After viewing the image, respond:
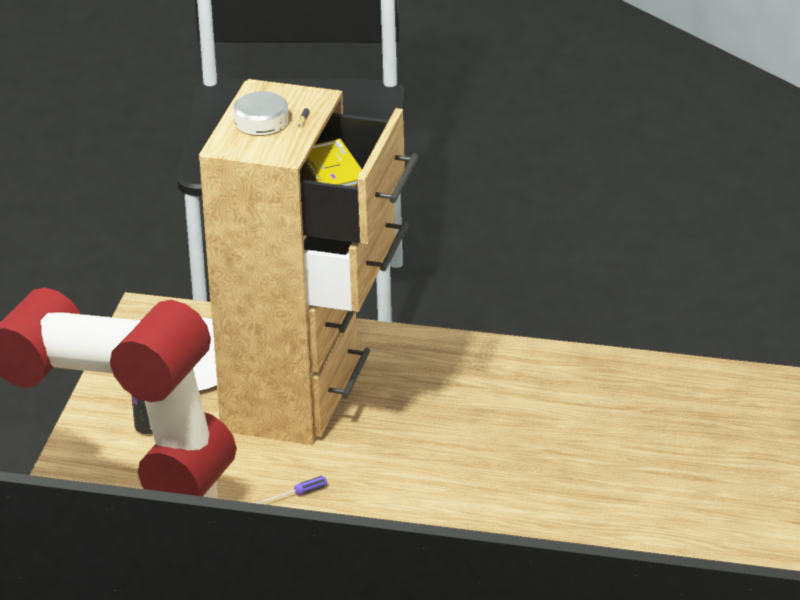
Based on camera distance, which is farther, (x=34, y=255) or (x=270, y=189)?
(x=34, y=255)

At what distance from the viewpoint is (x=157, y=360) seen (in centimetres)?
447.6

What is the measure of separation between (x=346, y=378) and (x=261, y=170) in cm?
52.8

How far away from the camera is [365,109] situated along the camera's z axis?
20.592 feet

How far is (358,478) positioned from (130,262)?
189.9cm

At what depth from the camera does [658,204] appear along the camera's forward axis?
6.790 metres

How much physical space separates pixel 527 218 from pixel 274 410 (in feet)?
6.340

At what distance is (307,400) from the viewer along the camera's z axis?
4.892 metres

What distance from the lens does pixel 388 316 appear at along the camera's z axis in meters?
6.225

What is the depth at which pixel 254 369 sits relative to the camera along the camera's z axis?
4886 mm

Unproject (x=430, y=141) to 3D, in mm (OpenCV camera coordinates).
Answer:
(71, -368, 7032)

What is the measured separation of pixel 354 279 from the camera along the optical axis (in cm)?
474.2

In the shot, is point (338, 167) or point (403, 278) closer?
point (338, 167)

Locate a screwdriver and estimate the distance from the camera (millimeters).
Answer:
(304, 487), 4829 millimeters

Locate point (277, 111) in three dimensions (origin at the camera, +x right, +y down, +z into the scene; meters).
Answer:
(-0.190, -0.293, 4.709)

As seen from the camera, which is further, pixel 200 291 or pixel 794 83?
pixel 794 83

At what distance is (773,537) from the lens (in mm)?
4722

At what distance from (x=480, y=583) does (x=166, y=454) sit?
0.625 m
